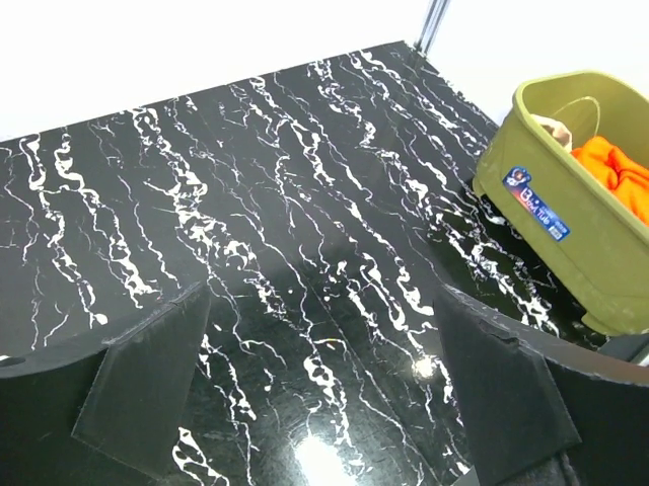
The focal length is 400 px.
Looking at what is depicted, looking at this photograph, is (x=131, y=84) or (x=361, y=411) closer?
(x=361, y=411)

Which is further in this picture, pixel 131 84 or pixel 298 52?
pixel 298 52

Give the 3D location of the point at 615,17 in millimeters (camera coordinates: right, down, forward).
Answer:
(450, -357, 610)

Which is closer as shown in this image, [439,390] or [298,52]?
[439,390]

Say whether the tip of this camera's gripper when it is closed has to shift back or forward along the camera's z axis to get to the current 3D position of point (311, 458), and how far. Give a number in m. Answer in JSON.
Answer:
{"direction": "forward", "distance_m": 0.274}

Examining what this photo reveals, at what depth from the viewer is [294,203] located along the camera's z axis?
1.963 ft

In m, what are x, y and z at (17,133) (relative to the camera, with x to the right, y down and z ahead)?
(-0.454, -0.168, 0.576)

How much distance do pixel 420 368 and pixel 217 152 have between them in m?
0.574

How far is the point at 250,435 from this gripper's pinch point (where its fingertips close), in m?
0.342

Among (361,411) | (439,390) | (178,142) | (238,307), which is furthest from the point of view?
(178,142)

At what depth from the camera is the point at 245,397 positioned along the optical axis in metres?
0.445

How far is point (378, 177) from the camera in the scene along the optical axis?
652 mm

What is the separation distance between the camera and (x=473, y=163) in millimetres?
708

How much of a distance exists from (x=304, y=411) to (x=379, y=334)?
0.135m

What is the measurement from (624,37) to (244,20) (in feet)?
1.966

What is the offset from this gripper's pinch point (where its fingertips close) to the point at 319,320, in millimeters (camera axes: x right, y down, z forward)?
(-6, 75, 358)

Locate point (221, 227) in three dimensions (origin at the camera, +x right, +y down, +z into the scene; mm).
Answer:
(-147, -27, 555)

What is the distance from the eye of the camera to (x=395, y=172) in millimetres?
665

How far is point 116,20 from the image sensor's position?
0.532m

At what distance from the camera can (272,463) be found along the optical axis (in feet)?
1.362

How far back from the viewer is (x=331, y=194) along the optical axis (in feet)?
2.027

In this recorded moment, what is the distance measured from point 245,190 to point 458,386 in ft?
1.777

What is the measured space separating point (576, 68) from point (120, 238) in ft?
2.580

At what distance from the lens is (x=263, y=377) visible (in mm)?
459

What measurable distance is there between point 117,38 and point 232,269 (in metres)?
0.367

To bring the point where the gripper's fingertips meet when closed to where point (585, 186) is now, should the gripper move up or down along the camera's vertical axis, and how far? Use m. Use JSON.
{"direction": "up", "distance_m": 0.093}

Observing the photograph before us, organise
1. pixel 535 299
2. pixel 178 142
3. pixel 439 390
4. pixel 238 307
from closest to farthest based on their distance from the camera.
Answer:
pixel 439 390 < pixel 238 307 < pixel 535 299 < pixel 178 142
